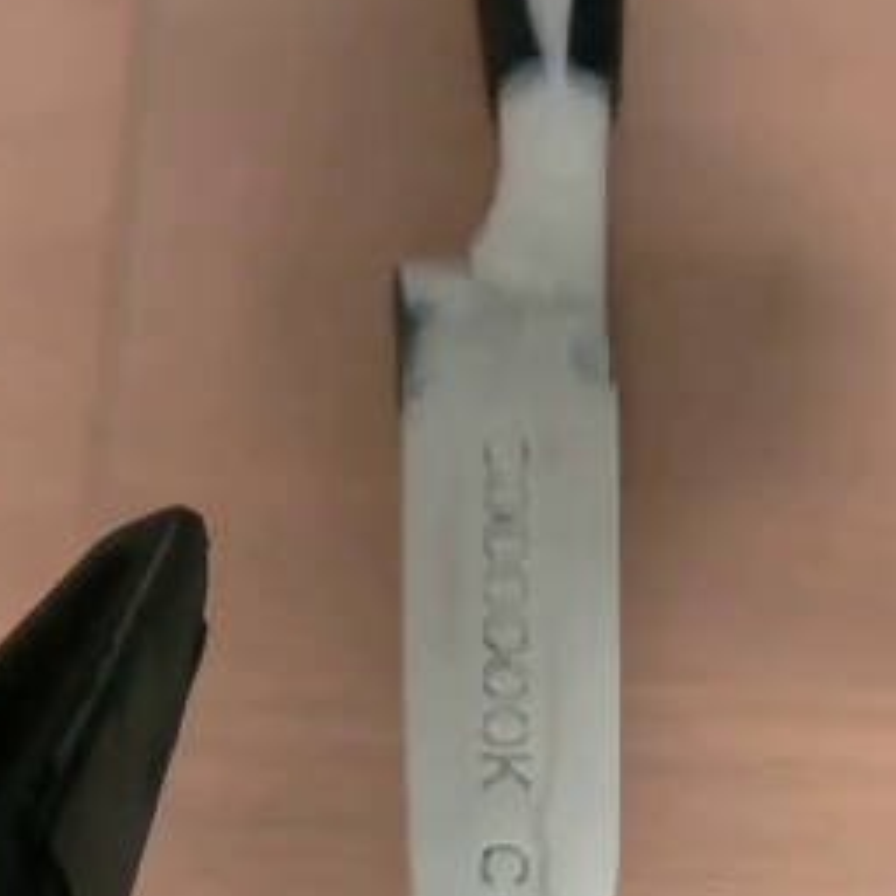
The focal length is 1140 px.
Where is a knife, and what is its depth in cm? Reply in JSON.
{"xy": [502, 313], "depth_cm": 23.1}
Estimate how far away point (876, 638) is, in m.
0.236
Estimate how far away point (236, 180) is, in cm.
25.5
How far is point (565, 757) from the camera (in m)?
0.220
